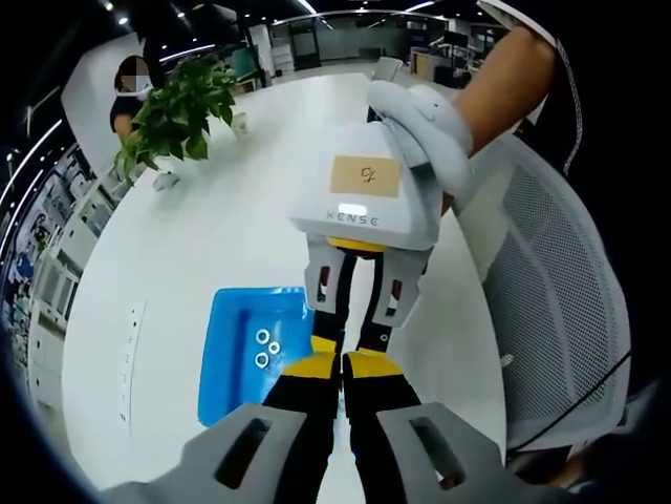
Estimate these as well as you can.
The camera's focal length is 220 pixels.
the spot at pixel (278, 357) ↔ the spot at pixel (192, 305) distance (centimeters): 17.3
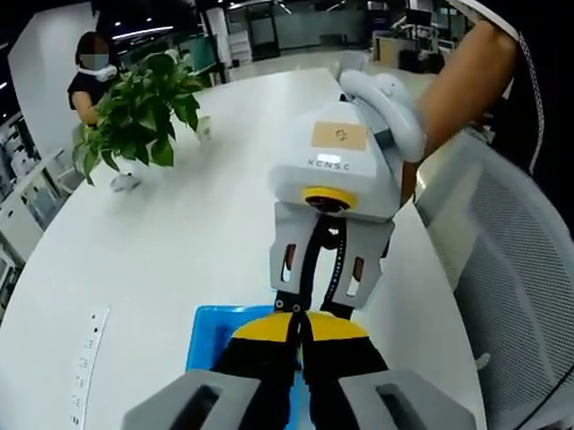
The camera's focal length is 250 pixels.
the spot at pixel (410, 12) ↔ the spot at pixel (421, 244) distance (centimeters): 524.3
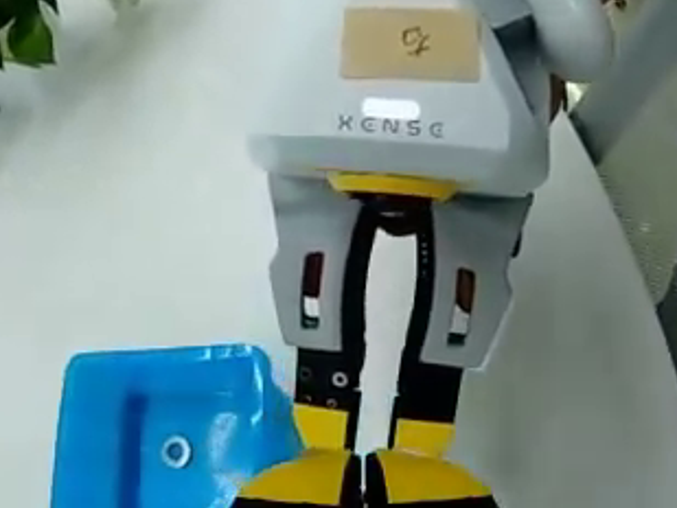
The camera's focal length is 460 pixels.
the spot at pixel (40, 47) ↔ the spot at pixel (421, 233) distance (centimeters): 49.8
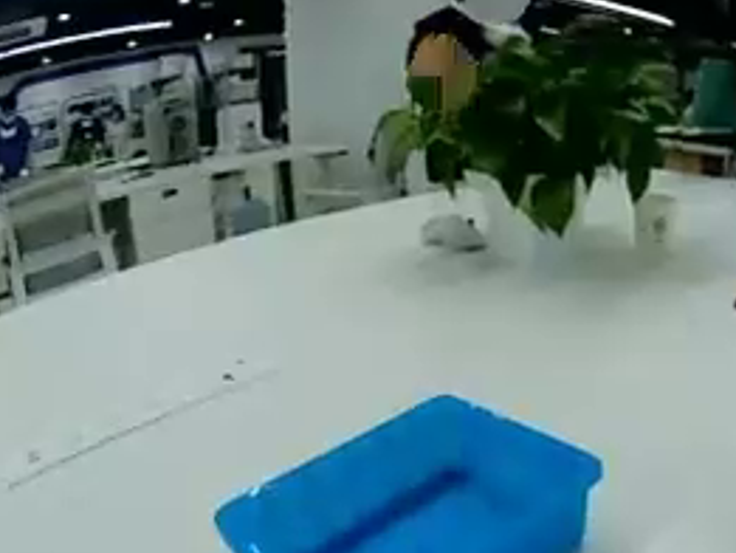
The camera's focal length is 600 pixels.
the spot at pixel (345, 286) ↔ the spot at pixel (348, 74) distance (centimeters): 316.4
